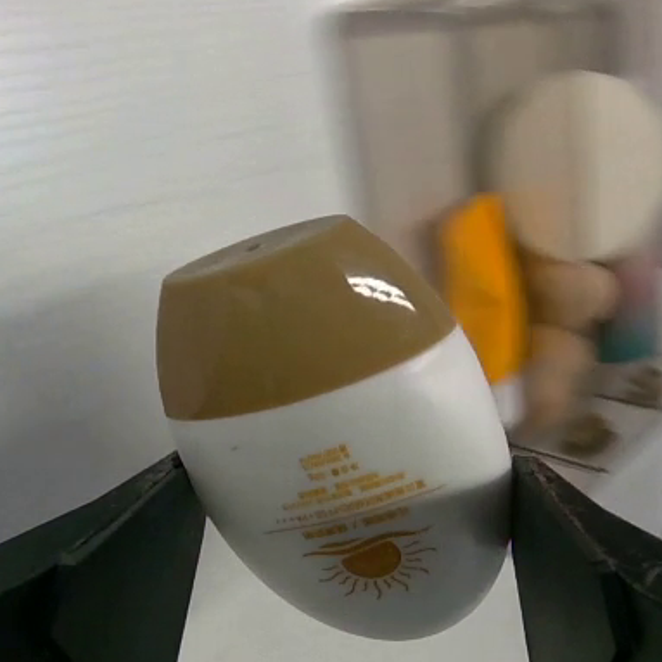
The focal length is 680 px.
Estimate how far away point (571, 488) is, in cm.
12.0
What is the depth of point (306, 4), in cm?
24.3
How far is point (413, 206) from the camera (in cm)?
30.1
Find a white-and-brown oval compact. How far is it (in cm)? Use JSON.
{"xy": [334, 438], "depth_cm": 11.8}
